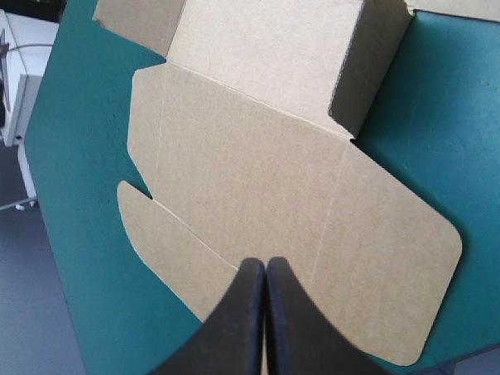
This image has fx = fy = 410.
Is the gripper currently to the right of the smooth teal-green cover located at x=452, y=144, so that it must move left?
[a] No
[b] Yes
[a]
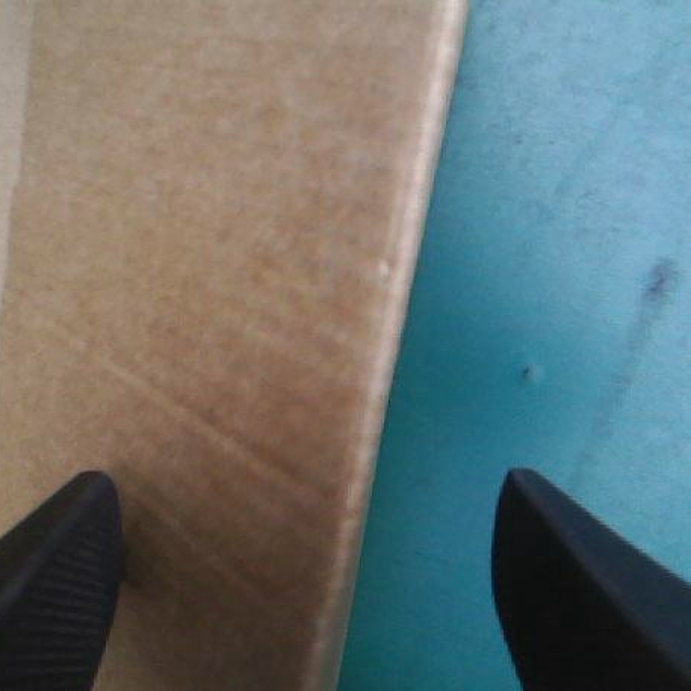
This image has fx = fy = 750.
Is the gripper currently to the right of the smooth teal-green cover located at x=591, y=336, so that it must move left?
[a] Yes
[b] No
[b]
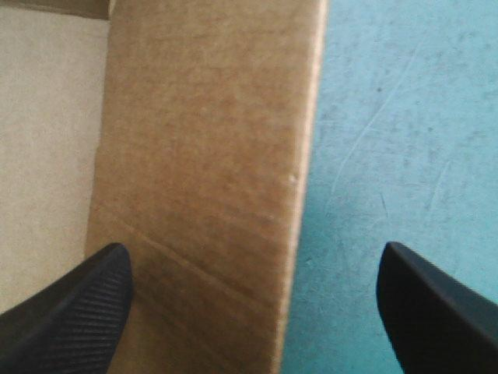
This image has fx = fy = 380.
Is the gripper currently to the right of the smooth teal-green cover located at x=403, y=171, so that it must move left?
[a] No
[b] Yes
[a]
